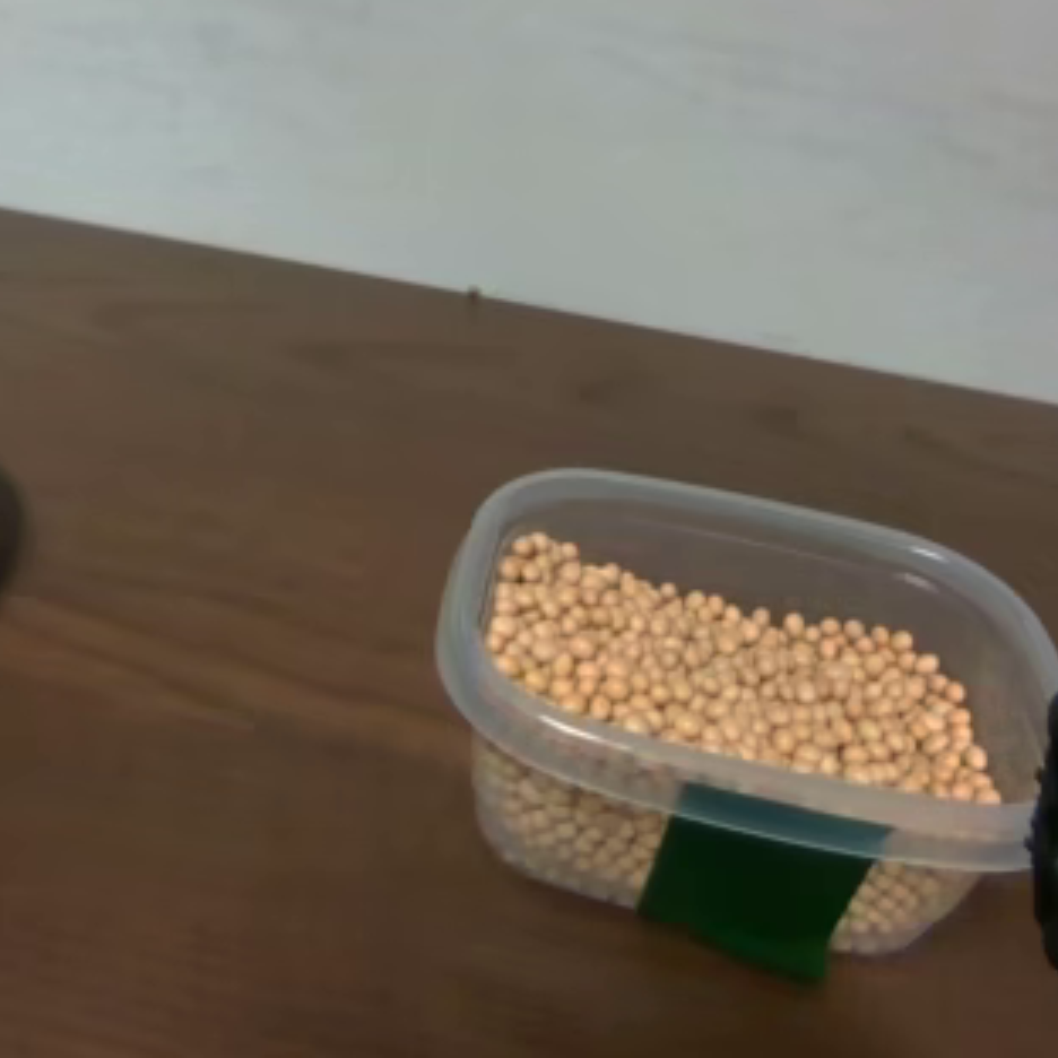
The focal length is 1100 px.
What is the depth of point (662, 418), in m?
0.527
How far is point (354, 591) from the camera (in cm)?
38.7
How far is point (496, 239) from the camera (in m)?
0.604
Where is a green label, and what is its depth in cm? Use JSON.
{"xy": [754, 890], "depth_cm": 26.3}
